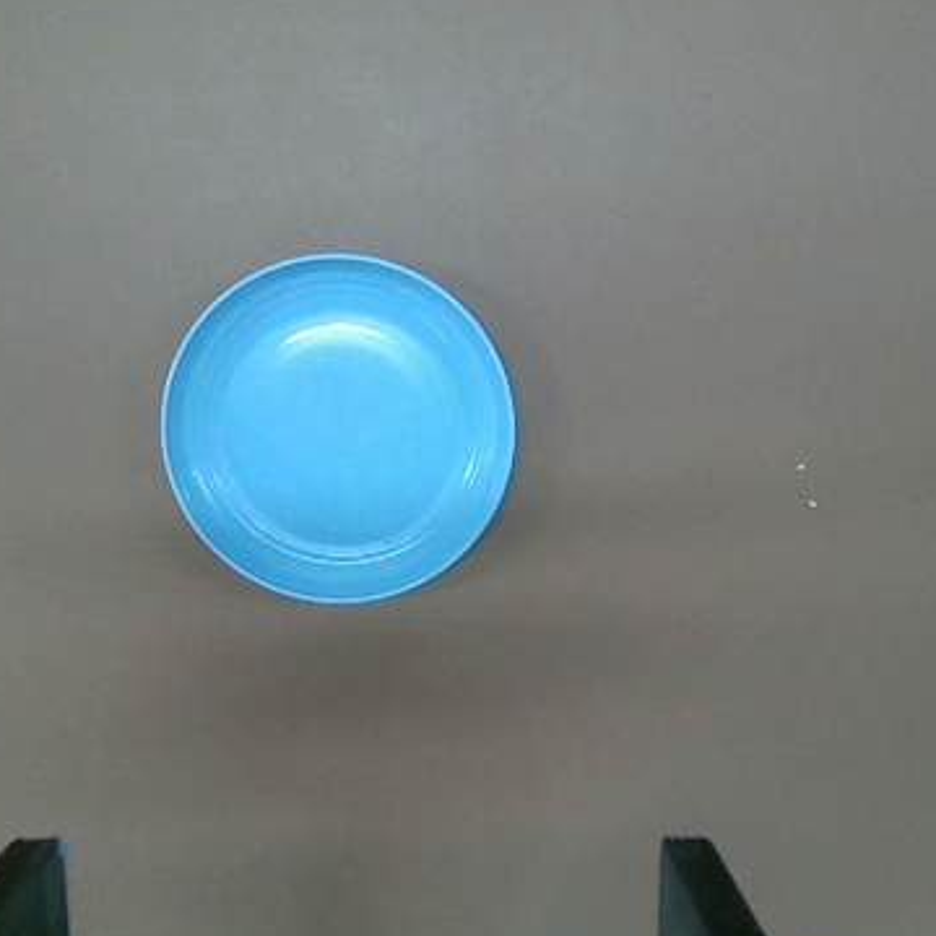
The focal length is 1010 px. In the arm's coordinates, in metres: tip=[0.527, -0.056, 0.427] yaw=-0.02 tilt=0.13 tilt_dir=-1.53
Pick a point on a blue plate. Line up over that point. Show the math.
Blue plate: at (336, 404)
Going straight down, the gripper lands at: (404, 425)
Error right in the image ≈ -0.039 m
Error up in the image ≈ 0.012 m
Image right, in the arm's axes = (cos(yaw), sin(yaw)) = (cos(-0.02), sin(-0.02)) = (1.000, -0.020)
Image up, in the arm's axes = (-sin(yaw), cos(yaw)) = (0.020, 1.000)
Move = error right × image right + error up × image up = -0.039 × (1.000, -0.020) + 0.012 × (0.020, 1.000) = (-0.039, 0.013) m
Target = tip + move = (0.527, -0.056) + (-0.039, 0.013) = (0.488, -0.043) m
Length of the move = √((-0.039)² + 0.013²) = 0.041 m
Lined up before the move (within 0.02 m)? 0.041 ≥ 0.02, so no
